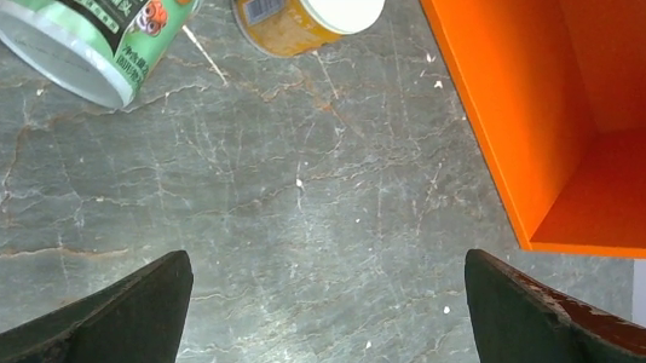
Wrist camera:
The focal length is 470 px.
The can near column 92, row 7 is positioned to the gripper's left.
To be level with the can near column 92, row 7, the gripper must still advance 9.5 cm.
